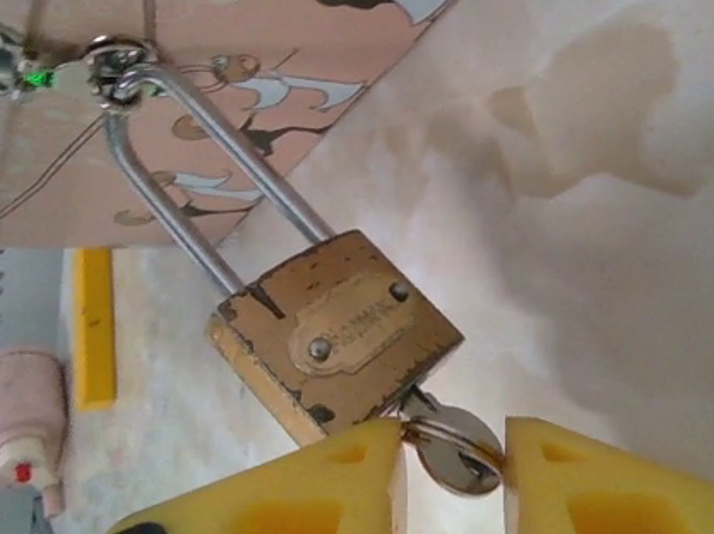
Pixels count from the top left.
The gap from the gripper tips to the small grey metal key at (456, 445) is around 2 millimetres.
